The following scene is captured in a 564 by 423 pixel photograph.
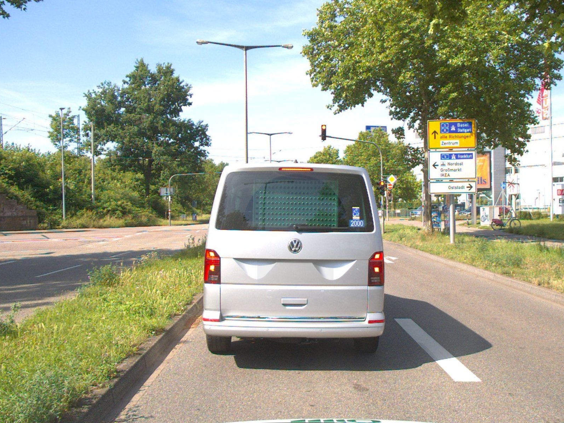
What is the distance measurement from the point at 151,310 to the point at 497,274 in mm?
8667

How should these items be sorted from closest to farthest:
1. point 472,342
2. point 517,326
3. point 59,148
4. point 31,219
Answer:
point 472,342
point 517,326
point 31,219
point 59,148

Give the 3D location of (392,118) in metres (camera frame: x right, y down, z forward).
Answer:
(5.43, -4.35, 27.73)

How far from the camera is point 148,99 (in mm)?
77596

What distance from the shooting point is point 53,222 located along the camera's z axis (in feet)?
166

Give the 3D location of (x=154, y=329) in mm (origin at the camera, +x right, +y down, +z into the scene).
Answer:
(-1397, 1235, 6324)

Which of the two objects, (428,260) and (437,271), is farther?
(428,260)

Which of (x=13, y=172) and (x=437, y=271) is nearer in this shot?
(x=437, y=271)

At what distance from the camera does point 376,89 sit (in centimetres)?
2490

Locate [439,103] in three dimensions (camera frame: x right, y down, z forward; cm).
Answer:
(725, -471, 2585)

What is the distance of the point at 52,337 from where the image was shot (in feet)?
18.8

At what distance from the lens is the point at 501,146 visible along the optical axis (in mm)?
25165

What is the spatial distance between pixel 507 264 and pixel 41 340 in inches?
461

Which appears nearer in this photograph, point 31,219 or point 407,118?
point 407,118

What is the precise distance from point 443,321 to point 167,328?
3.83 meters

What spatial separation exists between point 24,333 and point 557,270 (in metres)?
10.7

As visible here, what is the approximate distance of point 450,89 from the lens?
26.0 m

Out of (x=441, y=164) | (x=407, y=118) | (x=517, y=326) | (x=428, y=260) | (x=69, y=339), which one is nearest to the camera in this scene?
(x=69, y=339)

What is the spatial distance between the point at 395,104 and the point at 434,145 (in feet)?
8.81

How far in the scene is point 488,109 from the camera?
23302mm

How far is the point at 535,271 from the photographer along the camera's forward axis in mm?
12375

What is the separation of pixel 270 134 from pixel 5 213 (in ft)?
99.6

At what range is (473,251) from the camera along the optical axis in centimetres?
1850
